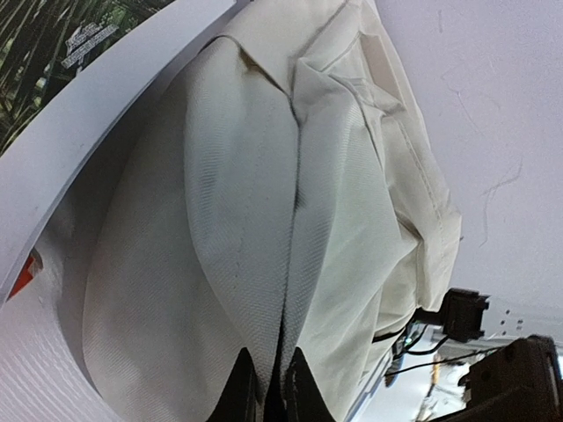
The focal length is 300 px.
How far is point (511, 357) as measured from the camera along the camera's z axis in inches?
3.57

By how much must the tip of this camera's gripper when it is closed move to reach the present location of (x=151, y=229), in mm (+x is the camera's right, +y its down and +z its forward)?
(-46, -43, 13)

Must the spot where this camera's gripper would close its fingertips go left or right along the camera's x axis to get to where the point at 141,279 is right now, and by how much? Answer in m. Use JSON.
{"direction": "left", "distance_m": 0.051}

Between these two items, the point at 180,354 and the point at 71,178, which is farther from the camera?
the point at 180,354

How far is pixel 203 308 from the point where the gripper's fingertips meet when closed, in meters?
0.030

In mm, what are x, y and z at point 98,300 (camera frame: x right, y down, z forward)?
(-77, 41, 111)

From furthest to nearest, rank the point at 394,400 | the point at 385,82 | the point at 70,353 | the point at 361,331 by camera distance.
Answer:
the point at 394,400
the point at 385,82
the point at 361,331
the point at 70,353

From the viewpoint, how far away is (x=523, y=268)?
490 millimetres

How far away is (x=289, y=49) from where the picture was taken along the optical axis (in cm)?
16.0

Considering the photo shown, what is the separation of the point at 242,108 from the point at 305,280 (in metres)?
0.081

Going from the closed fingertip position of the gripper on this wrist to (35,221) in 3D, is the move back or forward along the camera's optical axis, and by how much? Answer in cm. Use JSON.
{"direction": "back", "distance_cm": 3.7}

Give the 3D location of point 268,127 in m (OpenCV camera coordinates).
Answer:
(-0.002, -0.035, 0.129)

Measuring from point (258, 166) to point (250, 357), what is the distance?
6.9 cm

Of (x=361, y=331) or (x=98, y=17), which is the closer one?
(x=98, y=17)

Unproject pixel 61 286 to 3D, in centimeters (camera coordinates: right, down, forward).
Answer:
(-11.1, 4.2, 12.5)

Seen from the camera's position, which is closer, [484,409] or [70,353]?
[484,409]

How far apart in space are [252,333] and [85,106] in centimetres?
8.0

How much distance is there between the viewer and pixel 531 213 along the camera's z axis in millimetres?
448

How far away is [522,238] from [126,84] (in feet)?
2.291

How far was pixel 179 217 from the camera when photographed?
0.105 m

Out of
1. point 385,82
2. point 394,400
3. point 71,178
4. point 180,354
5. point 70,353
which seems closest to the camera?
point 71,178

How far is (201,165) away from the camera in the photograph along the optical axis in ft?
0.345

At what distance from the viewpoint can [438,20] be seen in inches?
16.84

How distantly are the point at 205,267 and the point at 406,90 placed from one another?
0.943 ft

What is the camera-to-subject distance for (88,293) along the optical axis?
0.116 meters

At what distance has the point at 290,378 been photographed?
2.85 inches

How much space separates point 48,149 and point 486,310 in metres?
0.534
